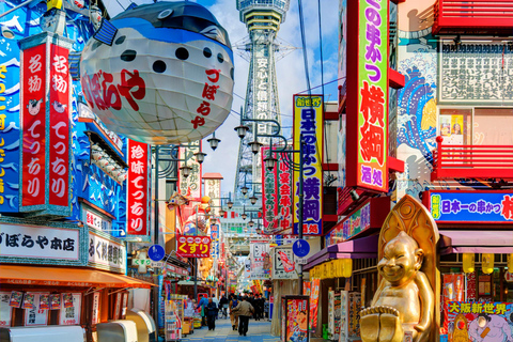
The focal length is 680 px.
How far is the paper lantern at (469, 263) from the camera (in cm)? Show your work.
Opposite edges: (468, 252), (468, 273)
Real span ≈ 39.1 cm
Span in the image = 273 - 252 = 21 px
Depth = focal length · real span / span in the image = 680 · 39.1 / 21 = 1266.1 cm
